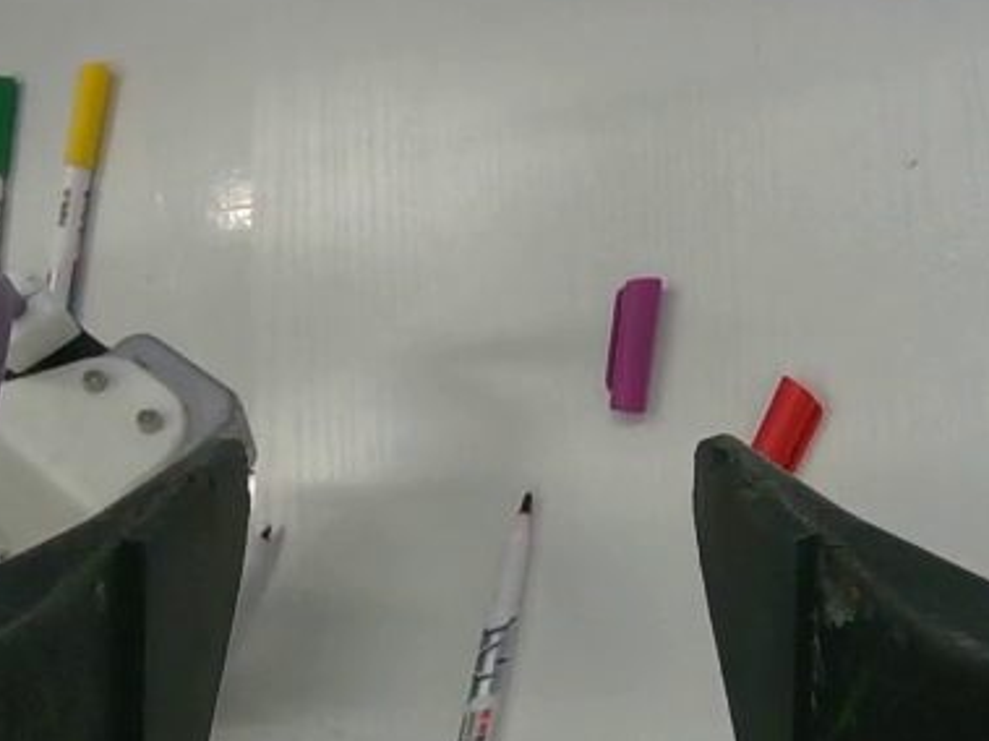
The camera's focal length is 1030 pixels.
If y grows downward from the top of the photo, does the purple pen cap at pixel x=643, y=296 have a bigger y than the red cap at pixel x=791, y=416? no
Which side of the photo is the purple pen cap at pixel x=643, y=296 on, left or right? right
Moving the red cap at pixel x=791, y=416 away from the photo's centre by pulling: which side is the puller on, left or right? right
